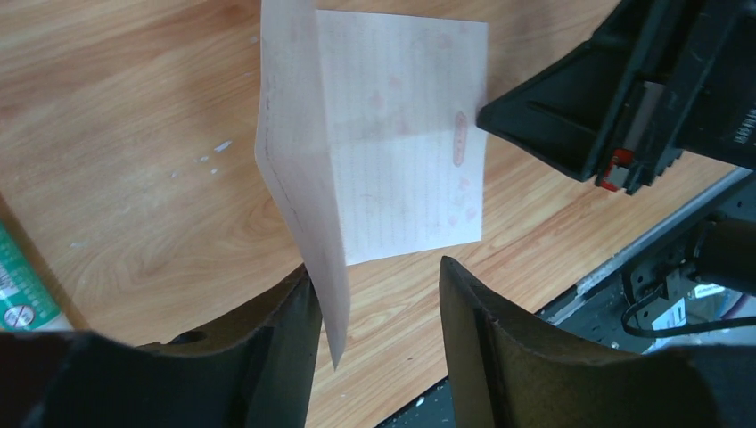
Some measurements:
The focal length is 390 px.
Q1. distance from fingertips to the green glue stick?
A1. 15.1 centimetres.

